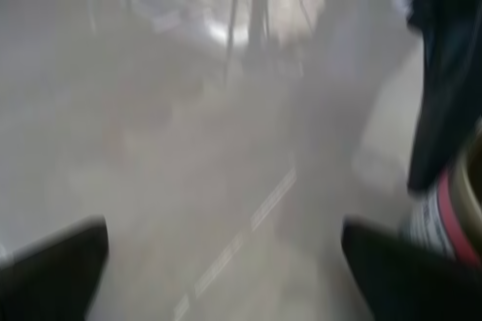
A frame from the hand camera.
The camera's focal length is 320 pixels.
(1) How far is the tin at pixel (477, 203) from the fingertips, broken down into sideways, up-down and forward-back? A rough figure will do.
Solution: Right: 57 millimeters, up: 24 millimeters and back: 28 millimeters
